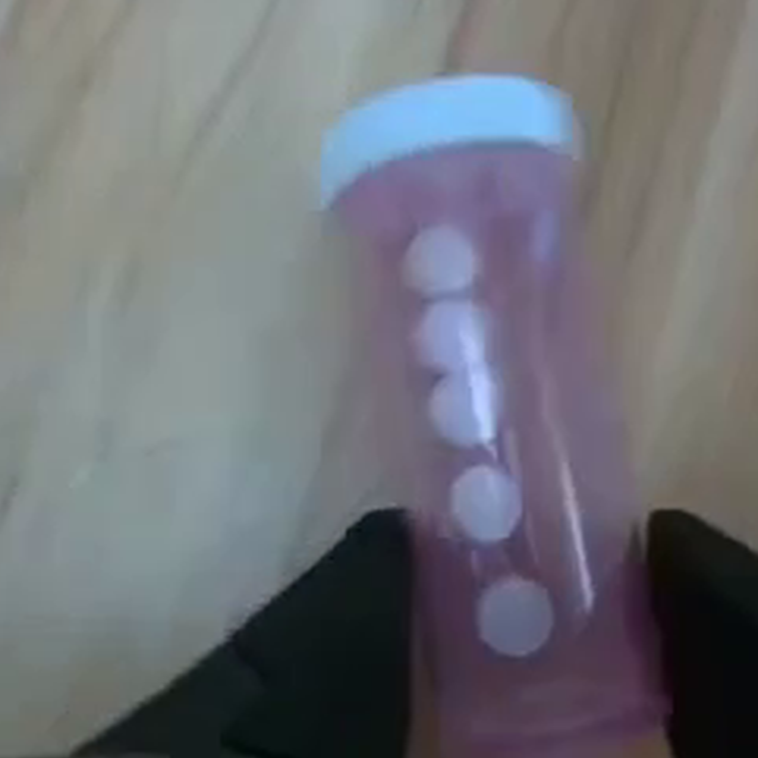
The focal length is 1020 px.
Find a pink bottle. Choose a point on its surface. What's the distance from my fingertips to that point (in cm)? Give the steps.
Where the fingertips would meet: pixel (526, 562), depth ≈ 11.0 cm
Pink bottle: pixel (492, 454), depth ≈ 9.7 cm
Ahead = object depth - fingertip depth = 9.7 - 11.0 = -1.3 cm
Right of the fingertips ≈ -0.4 cm
Down from the fingertips ≈ -1.2 cm
Straight-line distance = √(ahead² + right² + down²) = √((-1.3)² + (-0.4)² + (-1.2)²) = 1.8 cm
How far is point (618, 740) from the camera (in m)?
0.10
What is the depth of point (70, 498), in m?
0.11
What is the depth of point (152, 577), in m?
0.11
